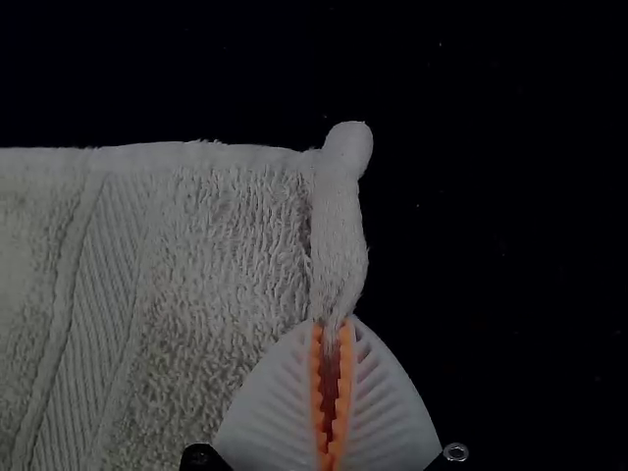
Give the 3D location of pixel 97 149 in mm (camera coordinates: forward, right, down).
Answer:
(144, -65, -28)

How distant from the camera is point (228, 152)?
0.138 meters

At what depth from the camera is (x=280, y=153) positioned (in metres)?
0.136

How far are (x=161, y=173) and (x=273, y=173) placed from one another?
3.1 cm

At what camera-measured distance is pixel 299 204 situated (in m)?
0.131

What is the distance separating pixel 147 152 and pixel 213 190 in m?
0.025

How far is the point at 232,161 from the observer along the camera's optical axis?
0.449 ft

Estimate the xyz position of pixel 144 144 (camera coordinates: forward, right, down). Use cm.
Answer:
(14.3, -4.9, -2.8)

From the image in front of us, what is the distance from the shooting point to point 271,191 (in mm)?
133

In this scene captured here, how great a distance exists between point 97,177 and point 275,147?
0.169ft

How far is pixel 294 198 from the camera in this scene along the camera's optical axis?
13.2cm

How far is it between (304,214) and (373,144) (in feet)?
0.082

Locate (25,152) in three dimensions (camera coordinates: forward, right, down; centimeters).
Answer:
(14.6, -9.4, -3.0)

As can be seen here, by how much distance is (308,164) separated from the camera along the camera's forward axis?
0.134m

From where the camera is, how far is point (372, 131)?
0.136 m

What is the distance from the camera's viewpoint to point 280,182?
13.4 cm

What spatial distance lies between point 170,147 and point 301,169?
0.123 feet
